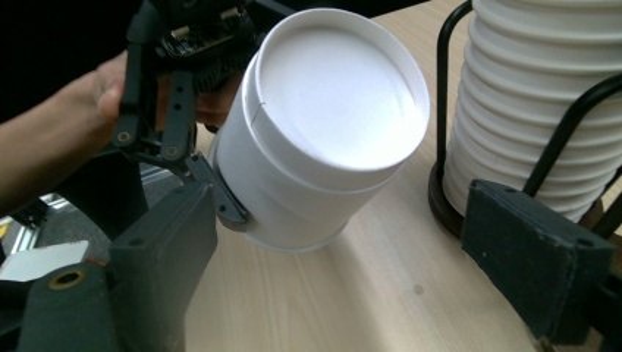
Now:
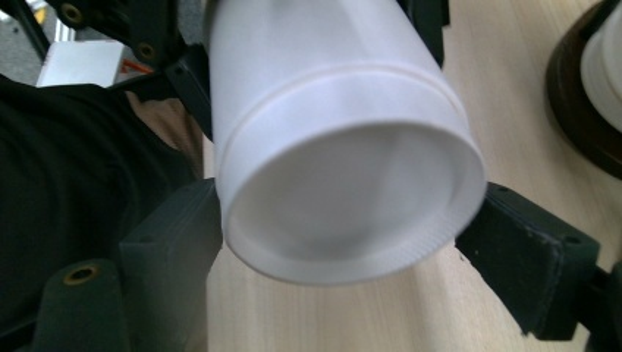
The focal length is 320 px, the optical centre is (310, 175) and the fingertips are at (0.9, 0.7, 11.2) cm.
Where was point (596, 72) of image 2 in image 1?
[450, 190]
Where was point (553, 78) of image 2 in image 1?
[432, 202]
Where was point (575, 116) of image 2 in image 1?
[452, 221]
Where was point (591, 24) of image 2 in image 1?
[440, 168]
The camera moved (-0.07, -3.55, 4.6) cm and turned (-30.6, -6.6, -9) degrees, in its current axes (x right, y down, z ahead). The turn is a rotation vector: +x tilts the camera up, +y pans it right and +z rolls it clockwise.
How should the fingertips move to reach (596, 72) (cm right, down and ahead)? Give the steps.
Match in image 1: (450, 190)
Lens distortion: small
With the camera's turn undone = (450, 190) rotated by (30.6, 6.6, 9) degrees = (526, 32)
Shift in x = 526 − 596 = -70 px
Pixels from centre = 526 − 310 = 216 px
Depth = (focal length × move right − pixels from centre × move ahead) / shift = (320 × (-0.07) − 216 × 4.6) / (-70) = (-22.4 − 993.6) / (-70) = -1016 / (-70) = 14.5 cm
Right of the camera ≈ 13.1 cm
Down from the camera ≈ -4.7 cm
From the fingertips = (right, down, depth) − fingertips = (13.1, -4.7, 14.5) − (0.9, 0.7, 11.2) = (12.2, -5.4, 3.3) cm
Is that point where the fingertips would close? no
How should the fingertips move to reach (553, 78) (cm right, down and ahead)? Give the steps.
Match in image 1: (432, 202)
Lens distortion: small
With the camera's turn undone = (432, 202) rotated by (30.6, 6.6, 9) degrees = (499, 44)
Shift in x = 499 − 553 = -54 px
Pixels from centre = 499 − 310 = 189 px
Depth = (focal length × move right − pixels from centre × move ahead) / shift = (320 × (-0.07) − 189 × 4.6) / (-54) = (-22.4 − 869.4) / (-54) = -891.8 / (-54) = 16.5 cm
Right of the camera ≈ 12.7 cm
Down from the camera ≈ -5.1 cm
From the fingertips = (right, down, depth) − fingertips = (12.7, -5.1, 16.5) − (0.9, 0.7, 11.2) = (11.8, -5.8, 5.3) cm
Is that point where the fingertips would close? no
